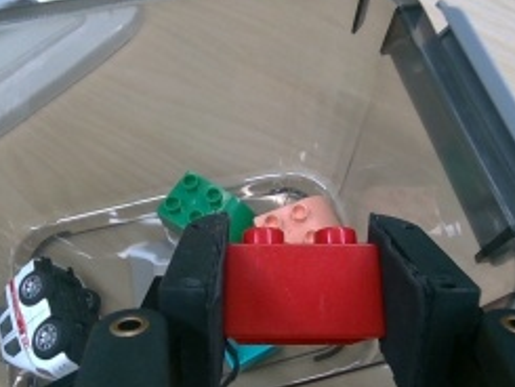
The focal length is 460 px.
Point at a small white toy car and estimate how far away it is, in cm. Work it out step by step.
Position in the image: (49, 308)
Edges: (22, 369), (63, 270)
Size in pixels = sqrt((63 - 22)^2 + (369 - 270)^2) = 107 px
Actual size: about 5.1 cm
Depth = focal length * actual size / size in pixels = 460 * 5.1 / 107 = 21.9 cm
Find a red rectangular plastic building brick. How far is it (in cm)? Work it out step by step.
Position in the image: (301, 289)
Edges: (304, 245), (304, 343)
Size in pixels = 343 - 245 = 98 px
Actual size: about 2.0 cm
Depth = focal length * actual size / size in pixels = 460 * 2.0 / 98 = 9.4 cm
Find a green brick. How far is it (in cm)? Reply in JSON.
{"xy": [196, 198], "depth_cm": 25.6}
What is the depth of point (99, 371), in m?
0.060
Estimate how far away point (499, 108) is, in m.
0.144
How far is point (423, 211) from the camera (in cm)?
17.9
